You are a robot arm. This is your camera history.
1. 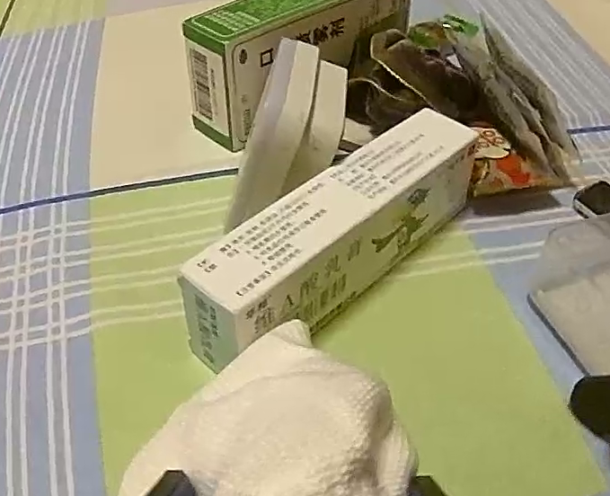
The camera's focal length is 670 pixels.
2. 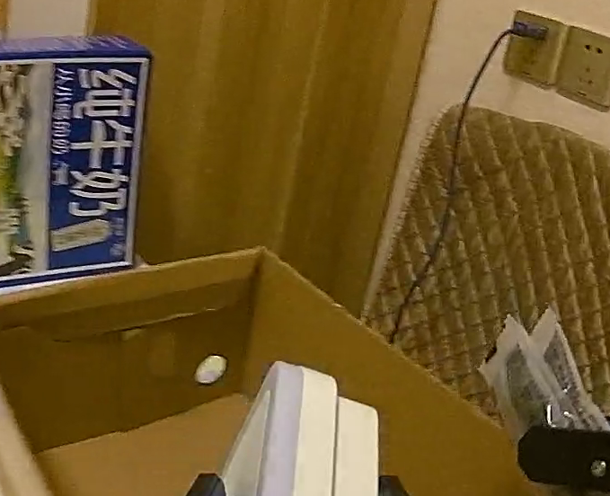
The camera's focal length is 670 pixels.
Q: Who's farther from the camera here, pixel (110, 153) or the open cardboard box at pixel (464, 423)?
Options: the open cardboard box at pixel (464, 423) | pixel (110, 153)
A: pixel (110, 153)
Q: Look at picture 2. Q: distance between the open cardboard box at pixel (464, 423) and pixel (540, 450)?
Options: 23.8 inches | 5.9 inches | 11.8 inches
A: 5.9 inches
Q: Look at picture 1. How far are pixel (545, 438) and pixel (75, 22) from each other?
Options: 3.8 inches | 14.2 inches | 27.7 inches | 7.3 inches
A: 14.2 inches
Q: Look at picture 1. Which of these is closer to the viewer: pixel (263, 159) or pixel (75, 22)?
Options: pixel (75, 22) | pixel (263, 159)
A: pixel (263, 159)
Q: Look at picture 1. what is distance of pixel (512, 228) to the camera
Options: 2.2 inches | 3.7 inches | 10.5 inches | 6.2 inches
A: 10.5 inches
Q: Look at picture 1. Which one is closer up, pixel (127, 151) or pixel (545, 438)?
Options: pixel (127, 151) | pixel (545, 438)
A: pixel (545, 438)
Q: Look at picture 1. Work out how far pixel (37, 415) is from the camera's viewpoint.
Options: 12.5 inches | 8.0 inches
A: 8.0 inches
